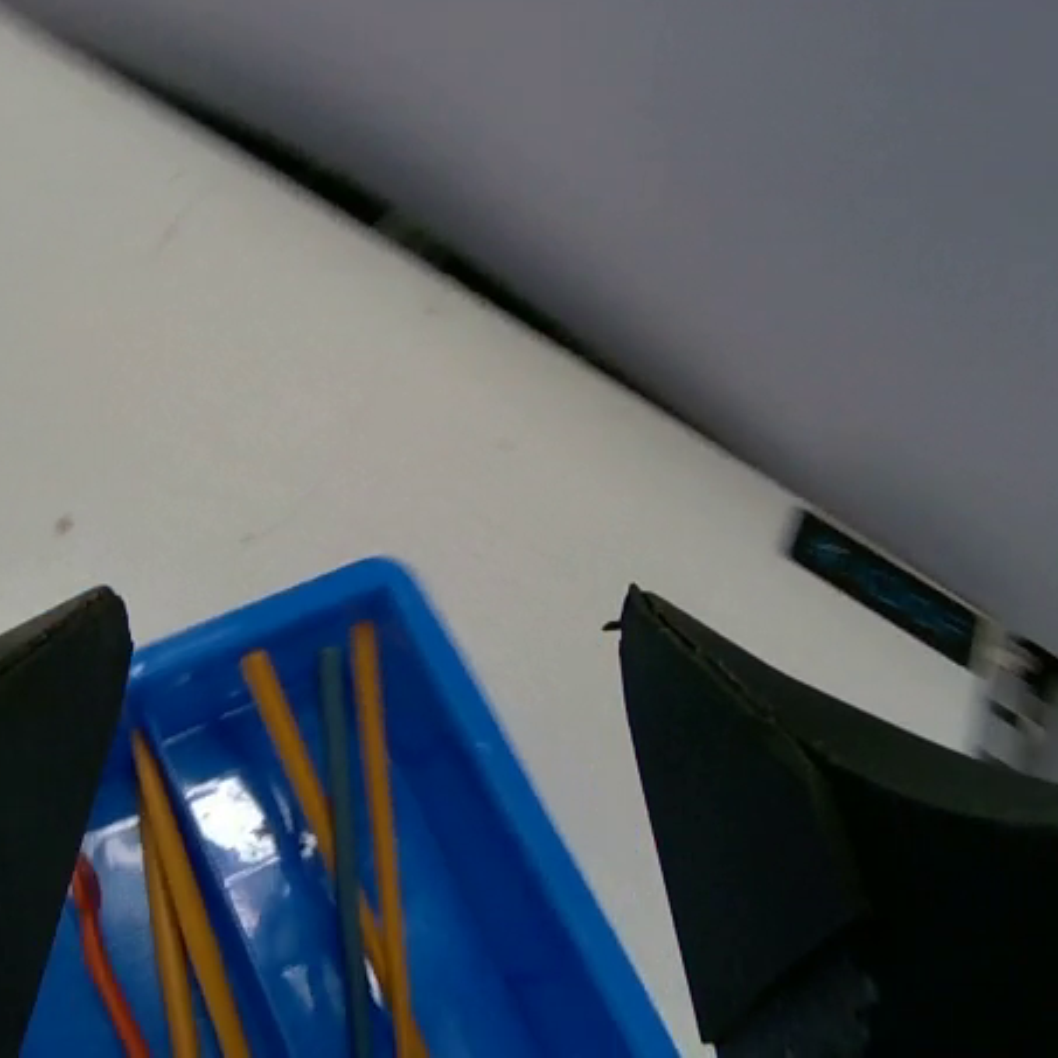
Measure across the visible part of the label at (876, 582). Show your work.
Actual size ~ 10.5 cm
Endpoints: (795, 533), (972, 641)
Apparent size = sqrt((972 - 795)**2 + (641 - 533)**2) = 207 px
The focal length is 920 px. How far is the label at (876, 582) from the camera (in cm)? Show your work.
Depth = focal length * actual size / apparent size = 920 * 10.5 / 207 = 46.7 cm
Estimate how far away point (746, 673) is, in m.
0.11
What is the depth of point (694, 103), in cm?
35.8
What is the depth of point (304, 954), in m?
0.32
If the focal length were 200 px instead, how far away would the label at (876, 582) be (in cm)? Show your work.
Depth = focal length * actual size / apparent size = 200 * 10.5 / 207 = 10.1 cm
